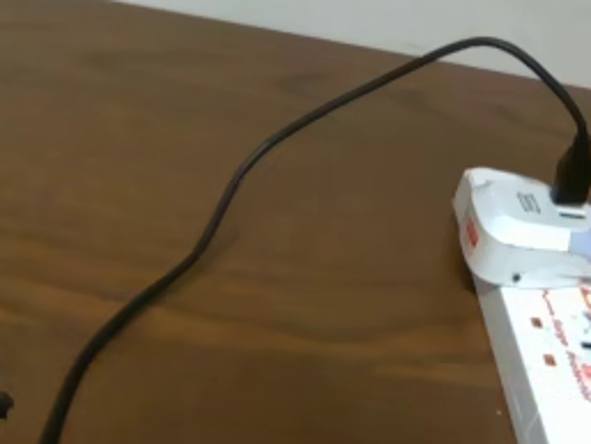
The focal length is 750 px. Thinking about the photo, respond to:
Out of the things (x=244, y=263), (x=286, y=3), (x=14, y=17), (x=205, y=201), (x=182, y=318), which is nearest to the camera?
(x=182, y=318)

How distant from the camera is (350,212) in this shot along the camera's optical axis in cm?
41.3

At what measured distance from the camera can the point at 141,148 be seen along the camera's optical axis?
1.423 feet

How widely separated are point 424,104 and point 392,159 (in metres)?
0.089

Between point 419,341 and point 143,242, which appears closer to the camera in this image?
point 419,341

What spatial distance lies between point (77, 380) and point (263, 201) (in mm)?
149

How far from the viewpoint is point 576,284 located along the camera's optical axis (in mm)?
342

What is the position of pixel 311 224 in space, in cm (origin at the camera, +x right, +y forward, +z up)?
(0.9, 40.1, -0.1)

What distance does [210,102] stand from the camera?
19.30 inches

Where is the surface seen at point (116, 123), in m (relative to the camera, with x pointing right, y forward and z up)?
(-0.107, 0.453, 0.060)

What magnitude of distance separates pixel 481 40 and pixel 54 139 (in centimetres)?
33.3

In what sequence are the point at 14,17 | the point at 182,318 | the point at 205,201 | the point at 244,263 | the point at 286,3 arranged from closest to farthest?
the point at 182,318
the point at 244,263
the point at 205,201
the point at 14,17
the point at 286,3

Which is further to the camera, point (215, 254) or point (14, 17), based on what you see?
point (14, 17)

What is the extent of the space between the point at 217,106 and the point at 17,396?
246 mm

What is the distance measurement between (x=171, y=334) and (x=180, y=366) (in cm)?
1.8

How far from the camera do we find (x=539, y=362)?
0.307 metres

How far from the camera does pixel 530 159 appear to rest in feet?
1.604

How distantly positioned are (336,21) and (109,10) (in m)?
0.180

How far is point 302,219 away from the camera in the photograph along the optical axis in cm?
40.3

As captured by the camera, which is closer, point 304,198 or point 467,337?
point 467,337

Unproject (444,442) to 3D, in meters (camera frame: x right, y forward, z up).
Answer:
(0.059, 0.300, -0.086)

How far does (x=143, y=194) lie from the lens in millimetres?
400

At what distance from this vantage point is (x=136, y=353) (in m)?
0.316
